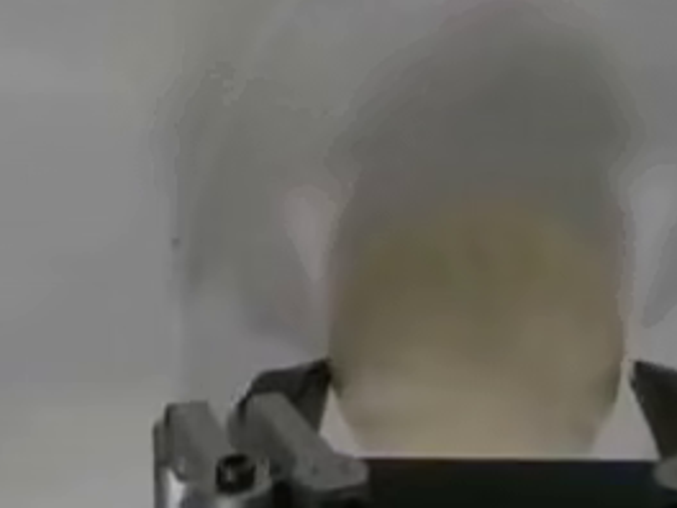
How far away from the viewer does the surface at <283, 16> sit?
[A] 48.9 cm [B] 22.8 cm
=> [B]
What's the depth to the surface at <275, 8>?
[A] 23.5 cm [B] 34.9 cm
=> [A]
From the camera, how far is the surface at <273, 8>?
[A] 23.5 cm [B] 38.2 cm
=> [A]
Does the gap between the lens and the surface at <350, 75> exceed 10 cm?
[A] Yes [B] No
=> [A]
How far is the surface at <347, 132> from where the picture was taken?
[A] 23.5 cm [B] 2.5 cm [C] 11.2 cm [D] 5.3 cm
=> [A]
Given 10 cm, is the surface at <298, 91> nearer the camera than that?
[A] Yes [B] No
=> [B]
